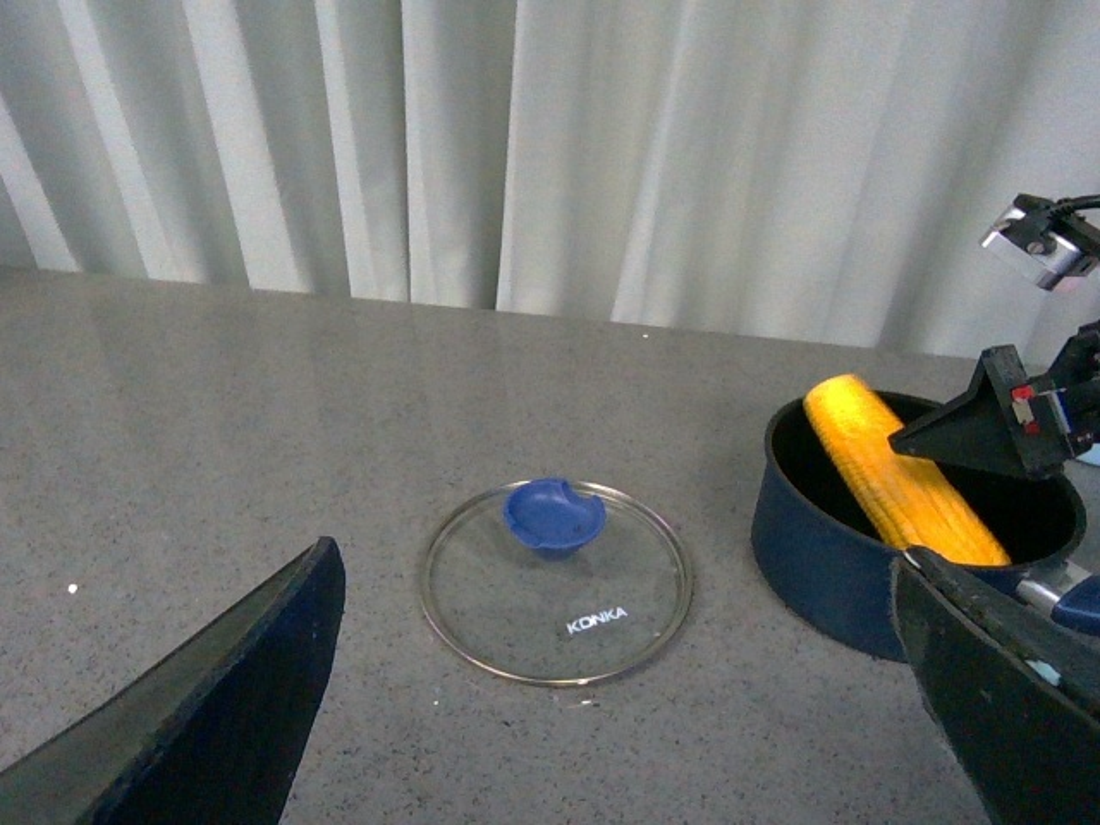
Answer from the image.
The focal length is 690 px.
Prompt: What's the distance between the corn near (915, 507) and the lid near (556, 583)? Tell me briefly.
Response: About 20.6 centimeters apart.

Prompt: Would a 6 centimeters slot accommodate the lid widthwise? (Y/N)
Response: N

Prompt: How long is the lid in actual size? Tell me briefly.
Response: Around 16.5 centimeters, longest side.

